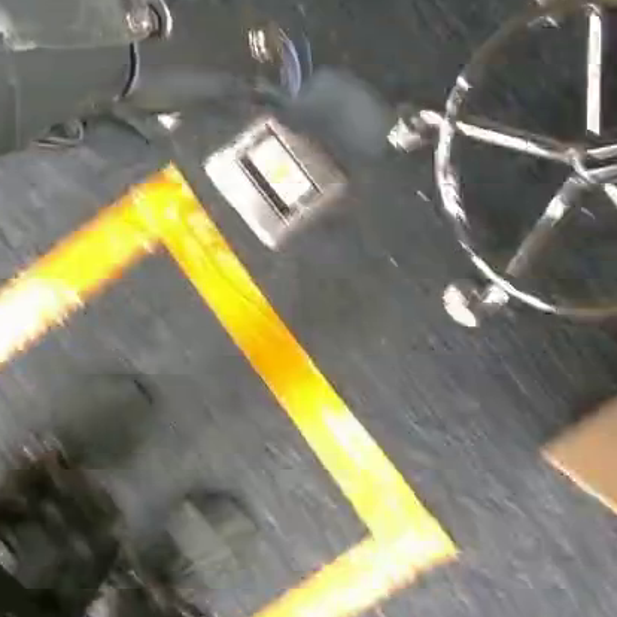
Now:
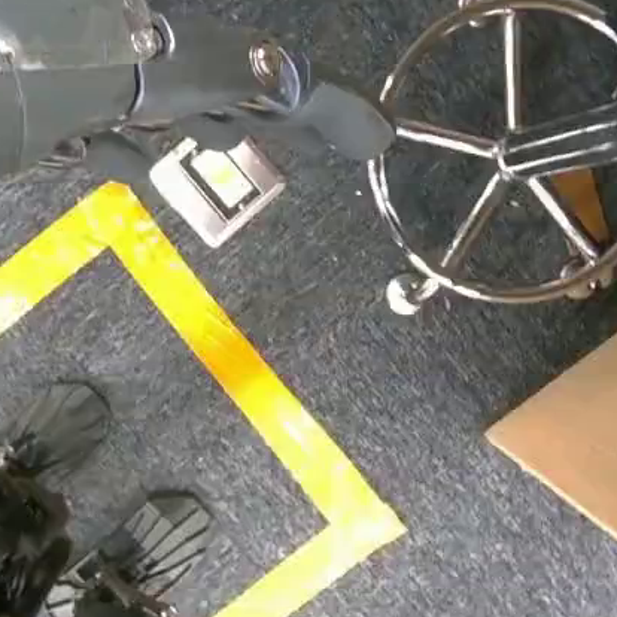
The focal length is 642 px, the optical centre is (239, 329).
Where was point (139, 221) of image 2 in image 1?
[192, 214]
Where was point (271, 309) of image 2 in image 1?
[324, 310]
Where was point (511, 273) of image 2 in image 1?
[579, 283]
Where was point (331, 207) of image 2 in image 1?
[393, 209]
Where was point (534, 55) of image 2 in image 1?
out of view
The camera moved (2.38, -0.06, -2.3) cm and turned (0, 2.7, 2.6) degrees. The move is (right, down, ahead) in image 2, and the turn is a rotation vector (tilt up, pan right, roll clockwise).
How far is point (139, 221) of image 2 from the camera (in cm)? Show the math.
In image 1: (192, 214)
Lens distortion: small
With the camera's turn undone = (192, 214) rotated by (0, -2.7, -2.6) degrees = (156, 216)
Shift in x = 156 - 139 = 17 px
Pixels from centre = 156 - 239 = -83 px
Depth = (focal length × move right - pixels from centre × move ahead) / shift = (642 × 2.38 - (-83) × (-2.3)) / 17 = (1527.96 - 190.9) / 17 = 1337.06 / 17 = 78.7 cm
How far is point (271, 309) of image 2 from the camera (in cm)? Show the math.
In image 1: (324, 310)
Lens distortion: small
With the camera's turn undone = (324, 310) rotated by (0, -2.7, -2.6) degrees = (292, 307)
Shift in x = 292 - 271 = 21 px
Pixels from centre = 292 - 239 = 53 px
Depth = (focal length × move right - pixels from centre × move ahead) / shift = (642 × 2.38 - 53 × (-2.3)) / 21 = (1527.96 - (-121.9)) / 21 = 1649.86 / 21 = 78.6 cm
